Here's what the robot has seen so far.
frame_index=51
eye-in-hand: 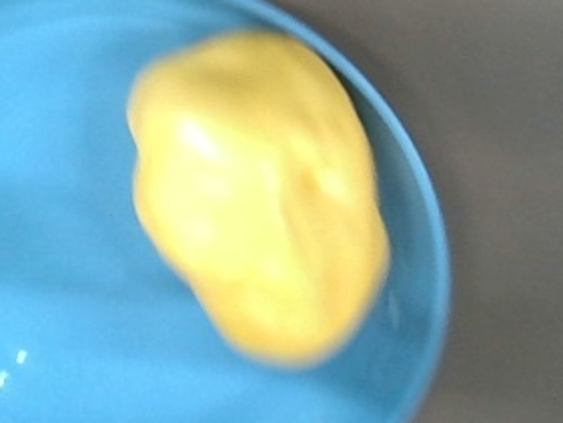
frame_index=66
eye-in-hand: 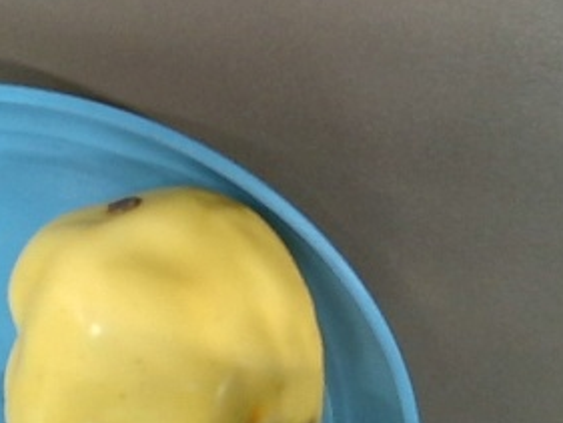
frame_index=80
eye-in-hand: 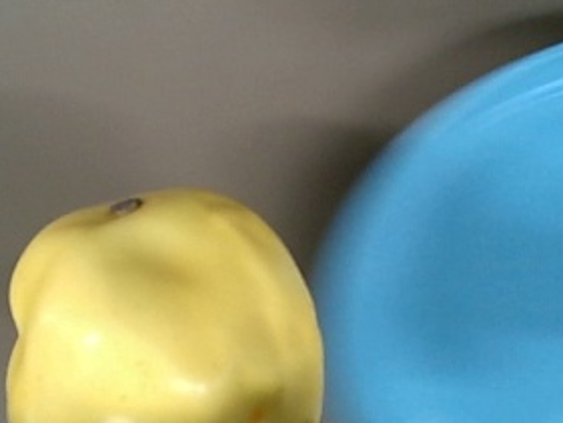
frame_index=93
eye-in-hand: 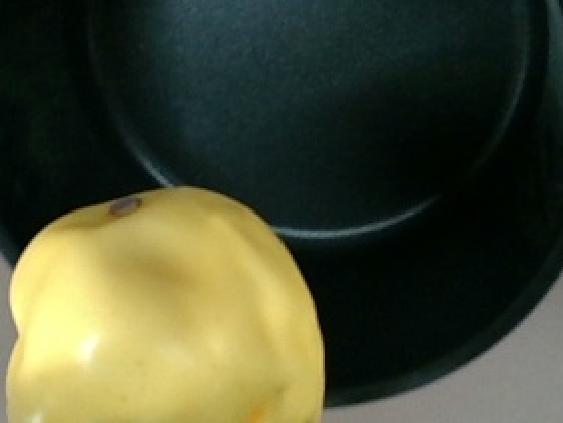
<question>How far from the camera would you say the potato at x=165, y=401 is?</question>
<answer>Approximately 129 millimetres.</answer>
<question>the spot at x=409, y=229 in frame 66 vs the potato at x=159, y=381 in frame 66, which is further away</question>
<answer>It would be the spot at x=409, y=229 in frame 66.</answer>
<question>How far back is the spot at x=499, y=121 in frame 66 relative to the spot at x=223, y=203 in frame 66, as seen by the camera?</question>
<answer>It's 30 millimetres farther away.</answer>
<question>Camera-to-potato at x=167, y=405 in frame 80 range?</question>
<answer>That's 124 millimetres.</answer>
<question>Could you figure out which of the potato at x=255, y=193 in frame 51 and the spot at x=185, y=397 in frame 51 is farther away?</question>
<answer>The spot at x=185, y=397 in frame 51 is further away.</answer>
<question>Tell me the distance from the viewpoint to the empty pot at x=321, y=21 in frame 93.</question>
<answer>Looks like 250 millimetres.</answer>
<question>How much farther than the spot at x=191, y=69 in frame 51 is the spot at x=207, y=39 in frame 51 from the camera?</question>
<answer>Depth difference is 28 millimetres.</answer>
